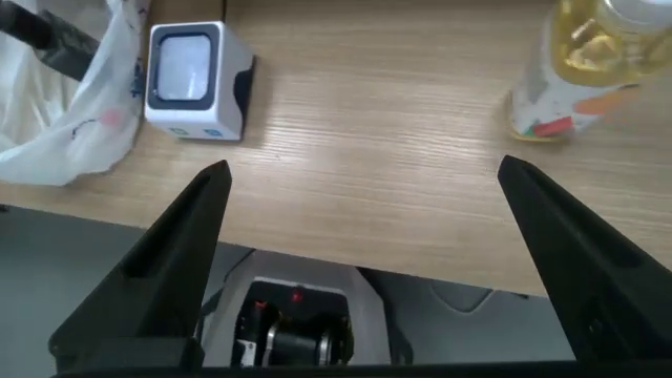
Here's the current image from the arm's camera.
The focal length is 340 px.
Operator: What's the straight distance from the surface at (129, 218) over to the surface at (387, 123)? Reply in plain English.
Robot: Roughly 31.3 cm.
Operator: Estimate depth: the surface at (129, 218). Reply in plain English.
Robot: Looks like 39.7 cm.
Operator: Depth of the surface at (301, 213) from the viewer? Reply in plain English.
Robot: The surface at (301, 213) sits about 34.2 cm away.
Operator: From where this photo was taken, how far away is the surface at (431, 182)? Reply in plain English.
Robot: It's roughly 32.4 cm from the lens.
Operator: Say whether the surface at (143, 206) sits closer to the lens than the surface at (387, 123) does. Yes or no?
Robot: no
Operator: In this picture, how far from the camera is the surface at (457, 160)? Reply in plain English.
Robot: Depth: 32.2 cm.
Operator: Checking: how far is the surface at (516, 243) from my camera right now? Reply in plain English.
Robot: Looks like 30.2 cm.
